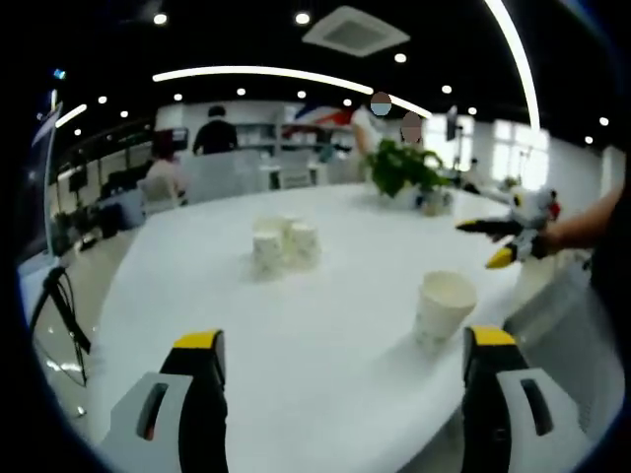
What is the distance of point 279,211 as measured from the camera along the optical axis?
2.566 feet

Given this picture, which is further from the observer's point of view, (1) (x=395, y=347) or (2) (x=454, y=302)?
(1) (x=395, y=347)

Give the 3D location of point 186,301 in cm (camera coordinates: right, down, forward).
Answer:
(-25.9, 10.2, 28.6)

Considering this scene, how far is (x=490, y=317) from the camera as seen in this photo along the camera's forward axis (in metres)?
0.27

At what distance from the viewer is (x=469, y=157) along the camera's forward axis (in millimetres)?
4496

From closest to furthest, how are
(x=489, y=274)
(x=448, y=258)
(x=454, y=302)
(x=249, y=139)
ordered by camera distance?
(x=454, y=302) < (x=489, y=274) < (x=448, y=258) < (x=249, y=139)

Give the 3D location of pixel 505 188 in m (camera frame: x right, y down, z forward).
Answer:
(3.152, -1.001, 2.903)

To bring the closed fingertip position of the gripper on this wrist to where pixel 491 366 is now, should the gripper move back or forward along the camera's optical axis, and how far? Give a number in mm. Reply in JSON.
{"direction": "back", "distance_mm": 68}

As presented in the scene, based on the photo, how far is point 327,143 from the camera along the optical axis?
4.12 metres

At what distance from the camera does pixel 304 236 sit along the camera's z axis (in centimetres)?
38.6

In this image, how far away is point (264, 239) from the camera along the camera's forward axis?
343 millimetres

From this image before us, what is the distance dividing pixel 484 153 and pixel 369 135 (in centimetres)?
464.9

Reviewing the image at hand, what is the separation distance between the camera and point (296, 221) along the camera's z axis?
0.44 meters

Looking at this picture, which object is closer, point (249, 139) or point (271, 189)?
point (271, 189)

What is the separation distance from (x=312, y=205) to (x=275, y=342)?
696 millimetres

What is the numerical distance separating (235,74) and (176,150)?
115.17 inches

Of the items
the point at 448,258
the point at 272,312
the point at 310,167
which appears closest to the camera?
the point at 272,312

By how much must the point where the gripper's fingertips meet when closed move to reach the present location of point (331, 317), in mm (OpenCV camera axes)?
(-4, 59, 167)

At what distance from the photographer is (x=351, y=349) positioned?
239 millimetres

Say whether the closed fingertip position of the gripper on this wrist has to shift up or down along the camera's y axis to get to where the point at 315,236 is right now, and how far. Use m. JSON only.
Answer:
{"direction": "up", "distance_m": 0.060}

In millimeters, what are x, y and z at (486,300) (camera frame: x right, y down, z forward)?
(288, 111, 318)

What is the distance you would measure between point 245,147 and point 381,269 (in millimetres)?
5109

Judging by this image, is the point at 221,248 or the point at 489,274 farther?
the point at 221,248

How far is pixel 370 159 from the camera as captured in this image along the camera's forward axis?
856 mm

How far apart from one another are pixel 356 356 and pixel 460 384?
0.454 feet

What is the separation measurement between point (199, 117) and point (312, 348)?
545.7 cm

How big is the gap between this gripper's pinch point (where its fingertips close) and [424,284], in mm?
137
